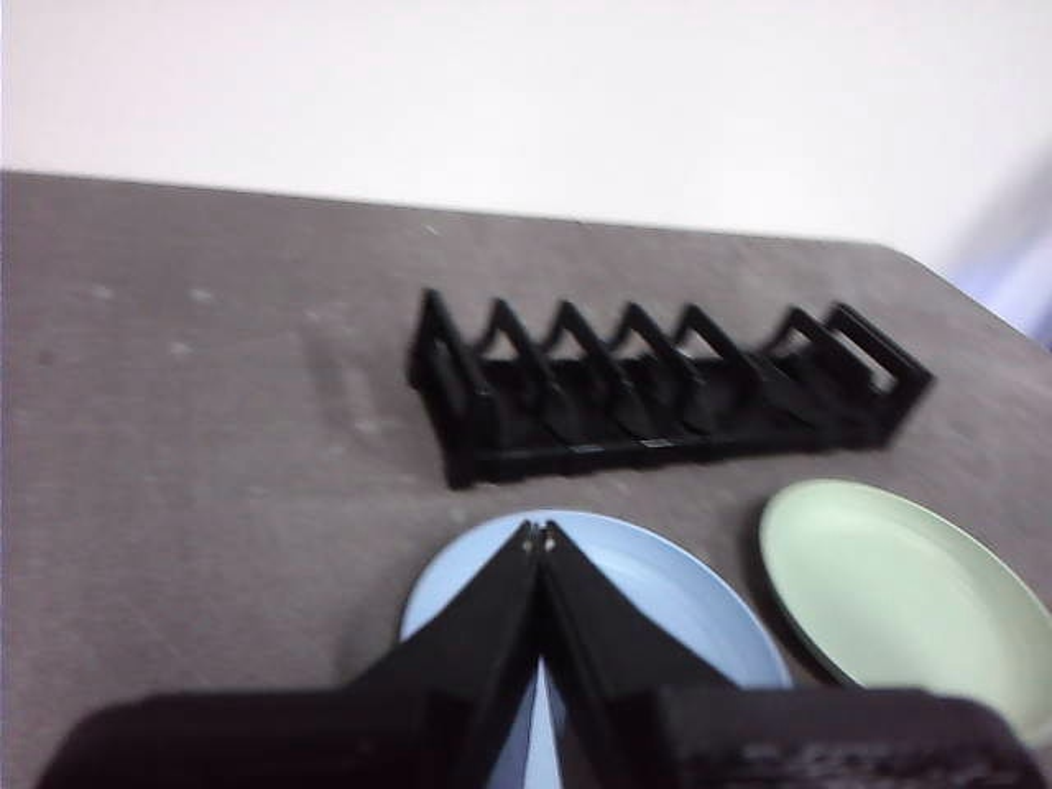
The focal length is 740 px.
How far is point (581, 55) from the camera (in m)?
0.738
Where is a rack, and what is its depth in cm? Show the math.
Location: (659, 392)
Edges: (414, 388), (915, 404)
Apparent size = √((915 − 414)² + (404 − 388)²) = 501 px
Actual size ≈ 40.4 cm
Depth = focal length × actual size ÷ apparent size = 740 × 40.4 ÷ 501 = 59.7 cm
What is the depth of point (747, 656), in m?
0.401
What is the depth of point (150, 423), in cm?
44.0
